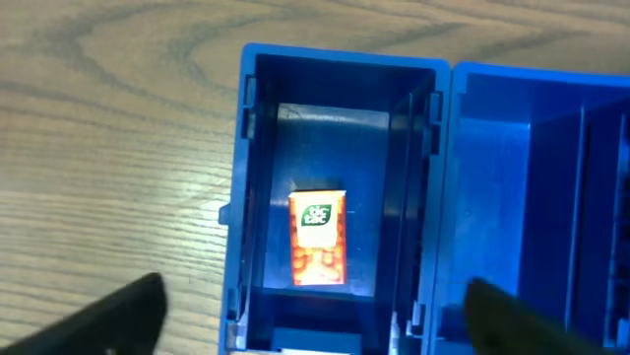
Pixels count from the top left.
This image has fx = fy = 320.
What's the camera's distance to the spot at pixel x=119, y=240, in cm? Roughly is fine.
23

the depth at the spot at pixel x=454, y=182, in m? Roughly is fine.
0.15

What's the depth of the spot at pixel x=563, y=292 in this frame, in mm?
185

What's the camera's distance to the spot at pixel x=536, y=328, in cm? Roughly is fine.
6

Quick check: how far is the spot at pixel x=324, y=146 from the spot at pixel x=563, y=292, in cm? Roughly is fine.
17

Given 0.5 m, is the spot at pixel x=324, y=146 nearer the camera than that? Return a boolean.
True

